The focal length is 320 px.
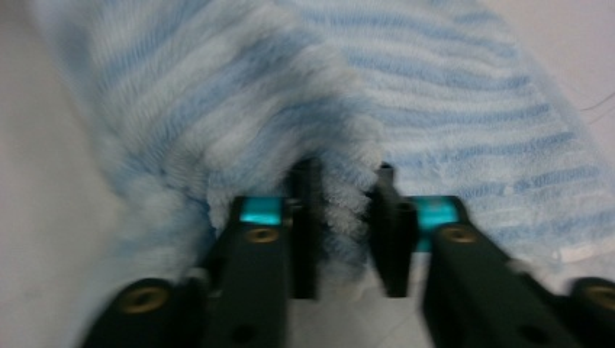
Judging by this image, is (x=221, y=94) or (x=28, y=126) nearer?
(x=221, y=94)

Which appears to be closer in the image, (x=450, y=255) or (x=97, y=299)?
(x=450, y=255)

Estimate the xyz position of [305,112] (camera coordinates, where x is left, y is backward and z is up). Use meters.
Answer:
(0.001, -0.104, 0.020)

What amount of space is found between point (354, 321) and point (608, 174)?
11.6 centimetres

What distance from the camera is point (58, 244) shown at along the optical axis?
0.373 feet

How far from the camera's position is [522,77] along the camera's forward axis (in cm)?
16.2

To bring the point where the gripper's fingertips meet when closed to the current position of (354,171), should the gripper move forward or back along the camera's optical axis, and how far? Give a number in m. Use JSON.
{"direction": "back", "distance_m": 0.019}

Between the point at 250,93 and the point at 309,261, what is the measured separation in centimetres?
5.7

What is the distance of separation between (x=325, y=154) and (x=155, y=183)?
0.06 meters

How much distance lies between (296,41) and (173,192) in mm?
64

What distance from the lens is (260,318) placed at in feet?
0.16

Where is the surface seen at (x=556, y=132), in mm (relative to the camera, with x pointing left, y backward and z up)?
(-112, -140, 18)

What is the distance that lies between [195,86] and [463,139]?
10.5 cm

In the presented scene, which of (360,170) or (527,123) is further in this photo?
(527,123)

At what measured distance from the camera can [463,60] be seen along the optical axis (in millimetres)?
157

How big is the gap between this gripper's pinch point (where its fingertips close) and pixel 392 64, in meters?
0.07

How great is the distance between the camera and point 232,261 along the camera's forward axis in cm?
6.0

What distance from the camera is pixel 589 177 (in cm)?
12.2

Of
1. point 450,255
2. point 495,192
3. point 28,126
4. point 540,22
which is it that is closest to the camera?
point 450,255

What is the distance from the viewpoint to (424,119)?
0.429 feet

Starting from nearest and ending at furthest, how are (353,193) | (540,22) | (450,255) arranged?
(450,255)
(353,193)
(540,22)

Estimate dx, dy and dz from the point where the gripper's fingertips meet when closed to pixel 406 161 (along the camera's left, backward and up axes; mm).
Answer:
(-28, -4, 11)

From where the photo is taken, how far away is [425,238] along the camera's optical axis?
0.246 feet

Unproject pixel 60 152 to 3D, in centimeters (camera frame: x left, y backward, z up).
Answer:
(10.4, -13.2, 0.9)

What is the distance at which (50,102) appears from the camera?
5.68 inches

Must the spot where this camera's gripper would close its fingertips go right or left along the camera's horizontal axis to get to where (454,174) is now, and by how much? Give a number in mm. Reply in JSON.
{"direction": "right", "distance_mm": 47}

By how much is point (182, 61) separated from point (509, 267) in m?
0.10
